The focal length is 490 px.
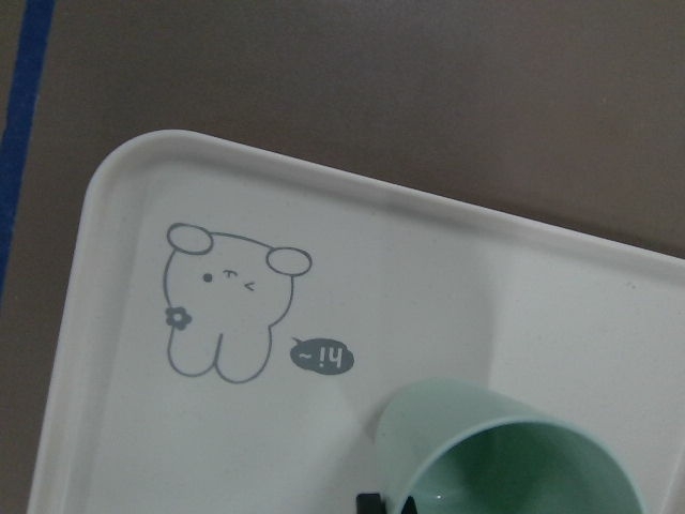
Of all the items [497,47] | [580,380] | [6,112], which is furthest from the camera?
[580,380]

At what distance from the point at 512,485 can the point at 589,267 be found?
4.18 inches

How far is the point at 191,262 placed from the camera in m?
0.21

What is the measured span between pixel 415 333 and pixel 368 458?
6.4cm

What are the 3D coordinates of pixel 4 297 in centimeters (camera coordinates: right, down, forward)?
(-13.9, 1.7, 20.3)

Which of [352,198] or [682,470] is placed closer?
[352,198]

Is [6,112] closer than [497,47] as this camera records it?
Yes

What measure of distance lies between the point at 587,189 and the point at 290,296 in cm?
14.9

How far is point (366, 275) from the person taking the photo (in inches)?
8.67

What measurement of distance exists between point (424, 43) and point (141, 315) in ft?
0.55

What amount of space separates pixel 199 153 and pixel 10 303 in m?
0.10

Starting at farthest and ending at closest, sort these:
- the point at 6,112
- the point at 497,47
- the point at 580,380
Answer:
the point at 580,380, the point at 497,47, the point at 6,112

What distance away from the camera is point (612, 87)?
23.0cm

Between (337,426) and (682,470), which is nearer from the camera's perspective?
(337,426)

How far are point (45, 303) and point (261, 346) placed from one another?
9.1 cm

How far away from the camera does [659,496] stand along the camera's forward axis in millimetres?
261

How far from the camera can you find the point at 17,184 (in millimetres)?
197

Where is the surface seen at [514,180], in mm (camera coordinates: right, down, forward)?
(79, -35, 229)

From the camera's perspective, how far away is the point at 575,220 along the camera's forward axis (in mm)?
236

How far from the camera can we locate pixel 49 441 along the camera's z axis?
20.6 cm

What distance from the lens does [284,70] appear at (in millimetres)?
207

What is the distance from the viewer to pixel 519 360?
9.35 inches

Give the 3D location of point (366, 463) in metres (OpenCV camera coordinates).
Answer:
(0.011, 0.098, 0.233)
